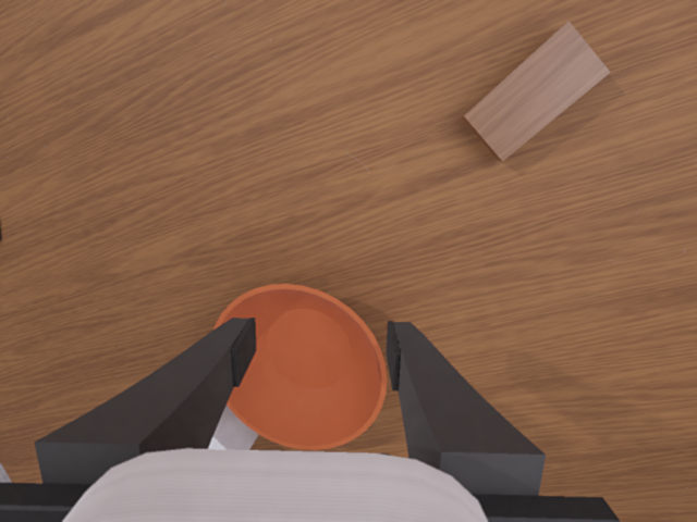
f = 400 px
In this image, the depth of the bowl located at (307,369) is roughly 0.264 m.
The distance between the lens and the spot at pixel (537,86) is 0.182 m.
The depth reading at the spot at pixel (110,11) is 0.230 m.
